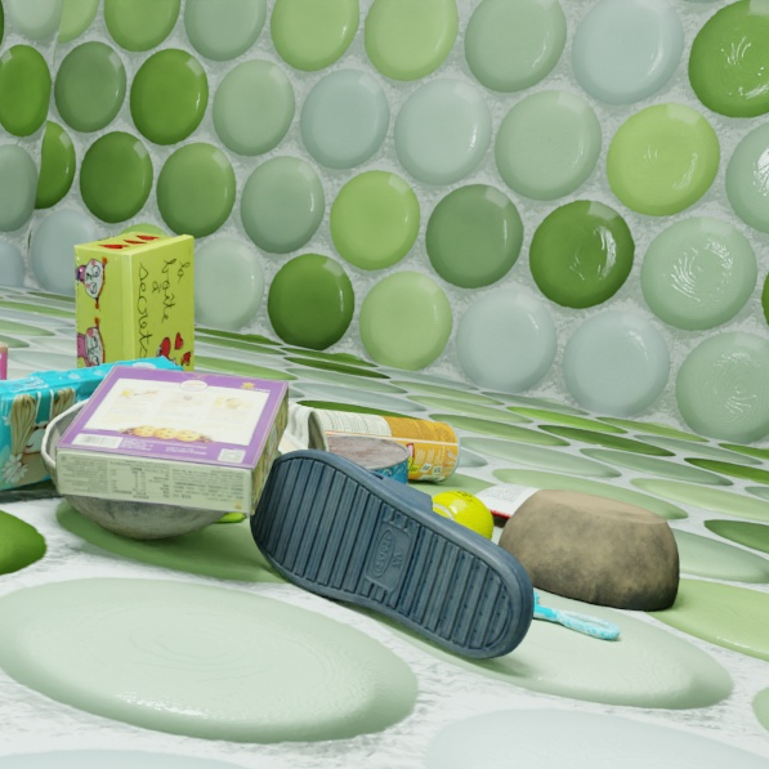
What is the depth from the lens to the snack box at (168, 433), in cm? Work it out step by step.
Edge pixels: (56, 435), (270, 469)
Physical span parallel to the image plane ≈ 16.1 cm
Apparent span = √((270 − 56)² + (469 − 435)²) = 217 px
Focal length ≈ 1180 px
Depth = focal length × physical span / apparent span = 1180 × 16.1 / 217 = 87.5 cm
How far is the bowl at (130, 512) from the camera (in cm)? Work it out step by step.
Edge pixels: (48, 426), (187, 535)
Physical span parallel to the image plane ≈ 14.1 cm
Apparent span = √((187 − 48)² + (535 − 426)²) = 177 px
Depth = focal length × physical span / apparent span = 1180 × 14.1 / 177 = 94.0 cm
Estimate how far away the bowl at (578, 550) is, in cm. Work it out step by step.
Edge pixels: (502, 529), (679, 569)
Physical span parallel to the image plane ≈ 16.2 cm
Apparent span = √((679 − 502)² + (569 − 529)²) = 181 px
Depth = focal length × physical span / apparent span = 1180 × 16.2 / 181 = 105.6 cm
